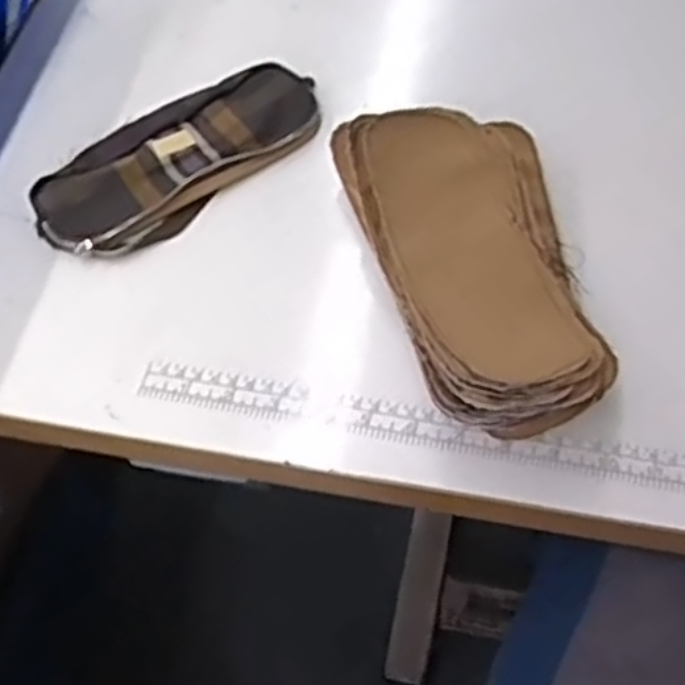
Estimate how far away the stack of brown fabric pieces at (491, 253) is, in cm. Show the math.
Endpoints: (410, 109), (546, 431)
True size ≈ 19.1 cm
Size in pixels = √((546 − 410)² + (431 − 109)²) = 350 px
Focal length ≈ 860 px
Distance from the camera = focal length × true size / size in pixels = 860 × 19.1 / 350 = 46.9 cm
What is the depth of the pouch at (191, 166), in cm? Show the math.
Endpoints: (46, 241), (313, 81)
True size ≈ 19.5 cm
Size in pixels = √((313 − 46)² + (241 − 81)²) = 311 px
Distance from the camera = focal length × true size / size in pixels = 860 × 19.5 / 311 = 53.9 cm
